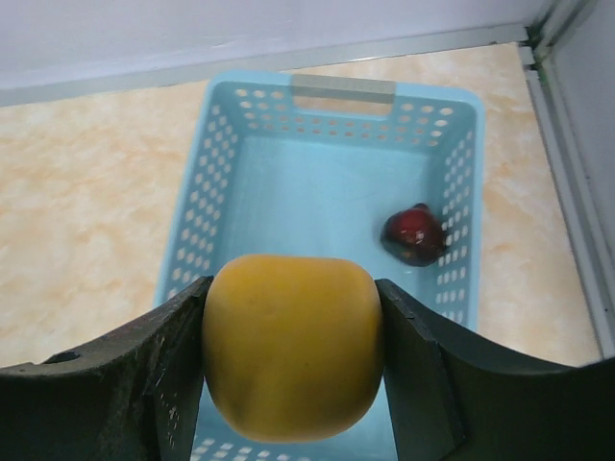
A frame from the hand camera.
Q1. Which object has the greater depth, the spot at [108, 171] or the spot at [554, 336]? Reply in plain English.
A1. The more distant is the spot at [108, 171].

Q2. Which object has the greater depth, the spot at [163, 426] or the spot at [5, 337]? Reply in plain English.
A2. It would be the spot at [5, 337].

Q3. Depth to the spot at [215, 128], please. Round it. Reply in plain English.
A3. It's roughly 30 centimetres from the lens.

